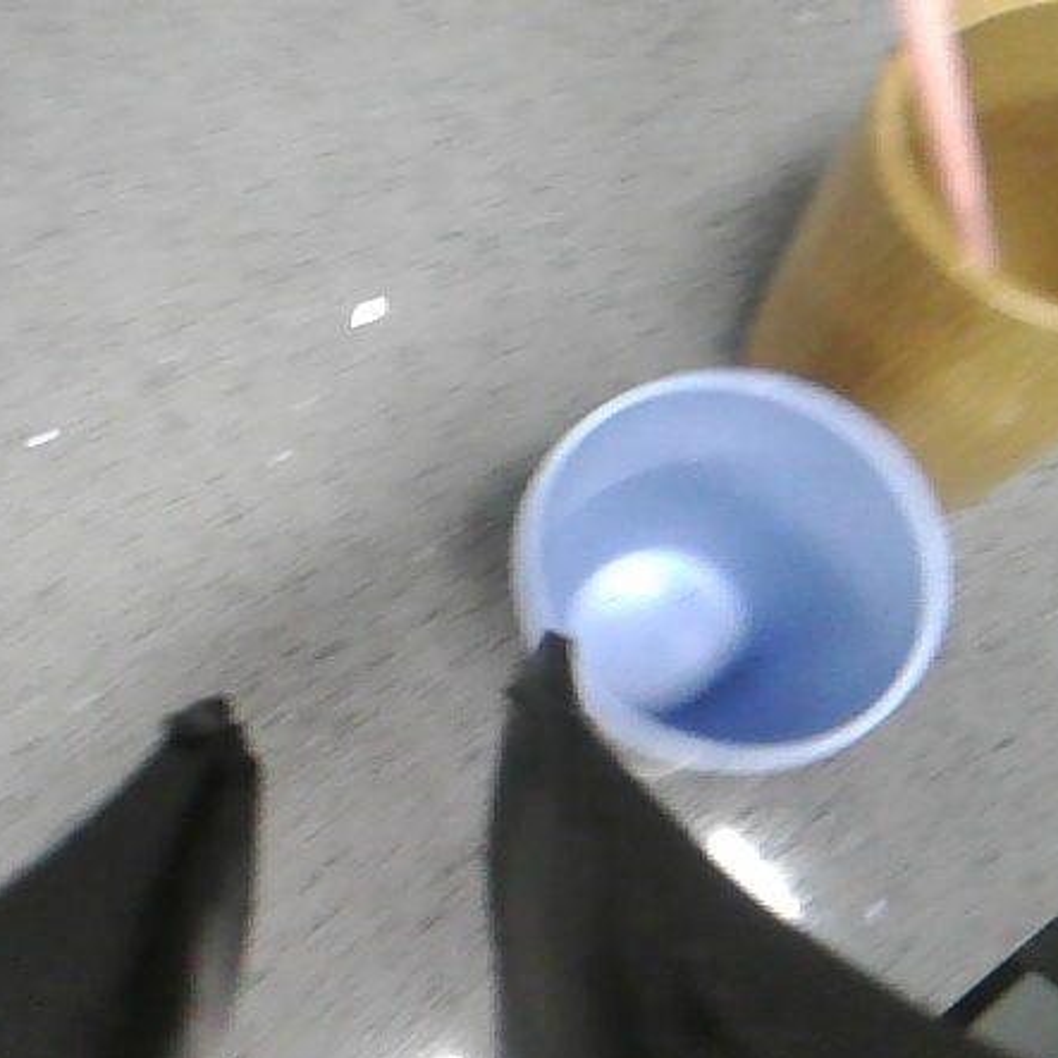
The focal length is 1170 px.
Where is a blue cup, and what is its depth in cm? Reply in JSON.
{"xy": [734, 538], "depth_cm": 28.4}
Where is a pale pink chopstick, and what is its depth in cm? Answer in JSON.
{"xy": [935, 53], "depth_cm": 20.5}
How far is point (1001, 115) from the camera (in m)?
0.25
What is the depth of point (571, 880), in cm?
9.2
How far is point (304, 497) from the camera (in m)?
0.34
